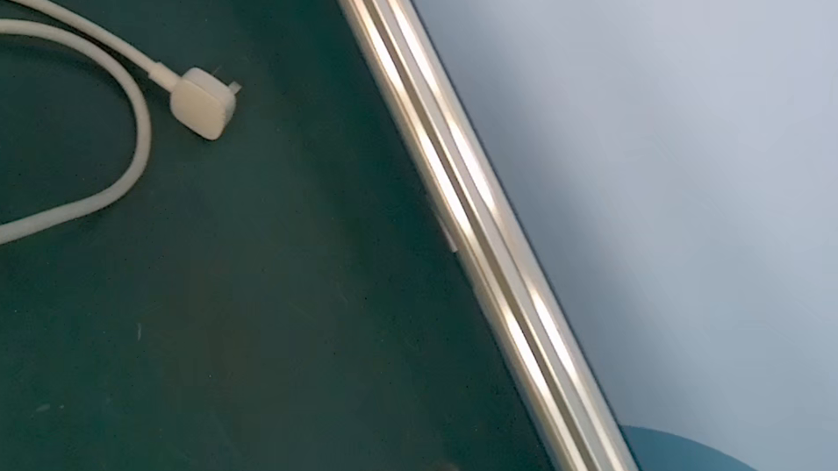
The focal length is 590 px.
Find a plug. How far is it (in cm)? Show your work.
Pixel: (204, 103)
Opposite edges: (171, 90), (231, 115)
Size in pixels = sqrt((231 - 171)^2 + (115 - 90)^2) = 65 px
Physical size ≈ 3.9 cm
Depth = focal length * physical size / size in pixels = 590 * 3.9 / 65 = 35.4 cm
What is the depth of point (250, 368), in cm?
34.3
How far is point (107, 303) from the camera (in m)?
0.312
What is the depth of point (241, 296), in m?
0.354
